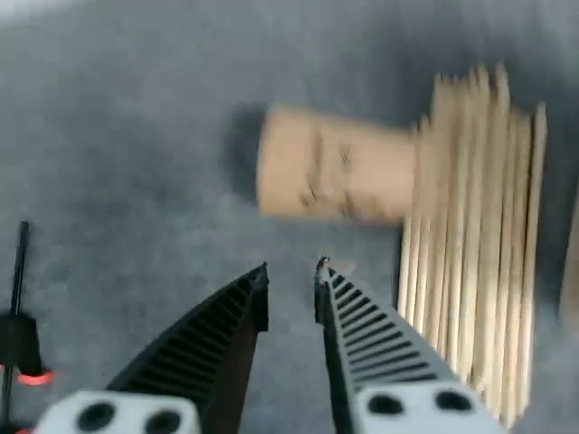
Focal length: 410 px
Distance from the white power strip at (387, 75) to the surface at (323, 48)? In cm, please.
I don't see a white power strip.
